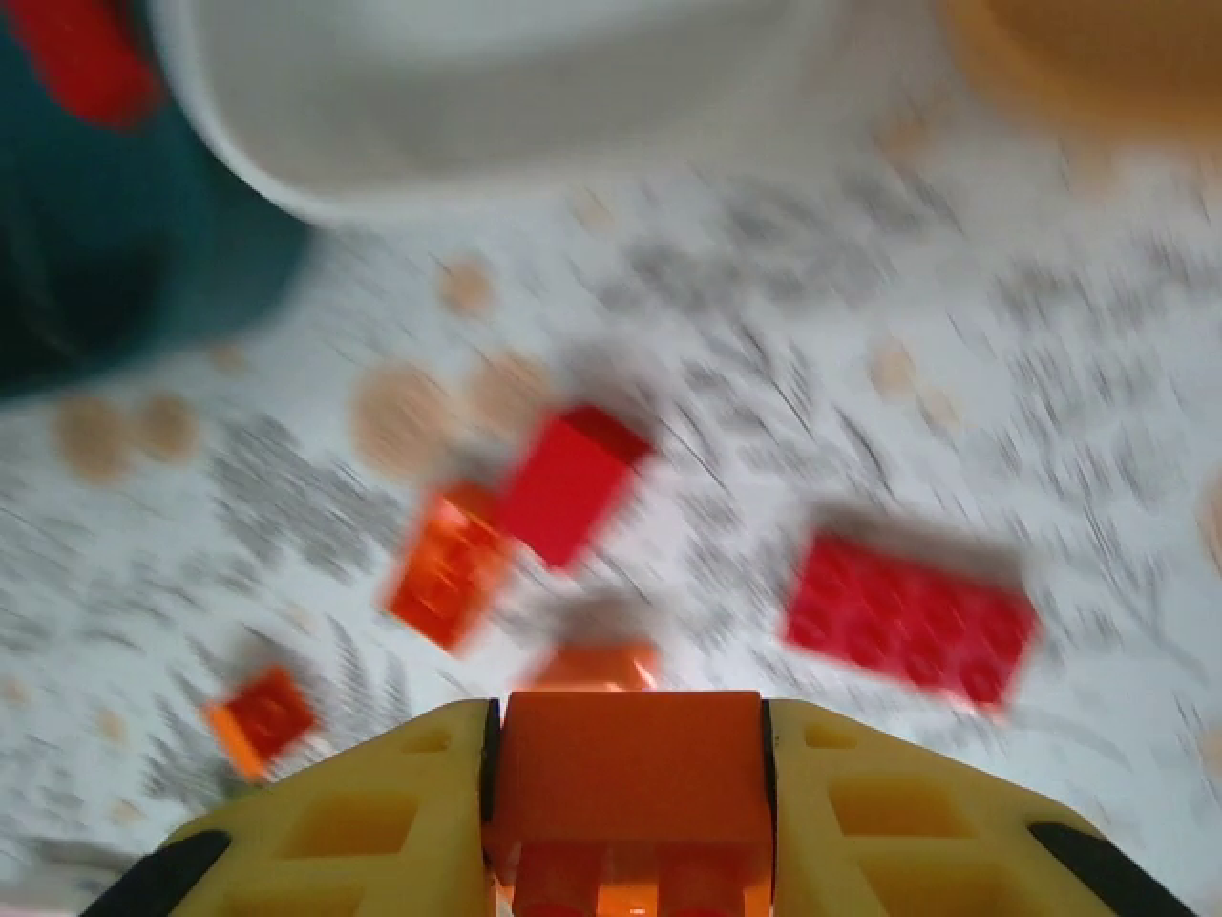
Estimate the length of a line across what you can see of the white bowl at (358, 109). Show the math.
Physical span ≈ 15.7 cm
Edges: (188, 111), (791, 111)
Apparent span = 791 - 188 = 603 px
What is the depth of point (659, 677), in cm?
24.9
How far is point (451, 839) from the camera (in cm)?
6.5
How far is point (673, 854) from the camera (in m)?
0.08
